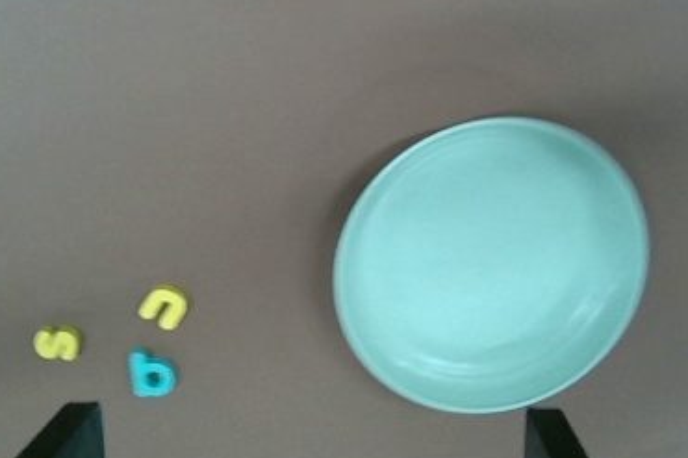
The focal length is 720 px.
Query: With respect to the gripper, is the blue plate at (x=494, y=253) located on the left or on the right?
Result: right
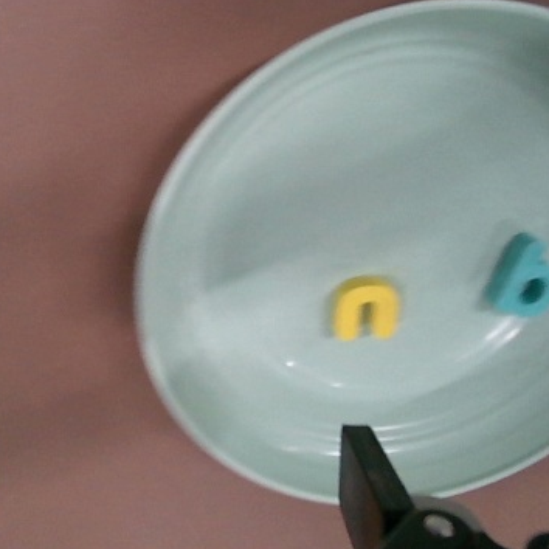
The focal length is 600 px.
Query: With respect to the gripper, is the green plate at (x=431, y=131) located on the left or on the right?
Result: right
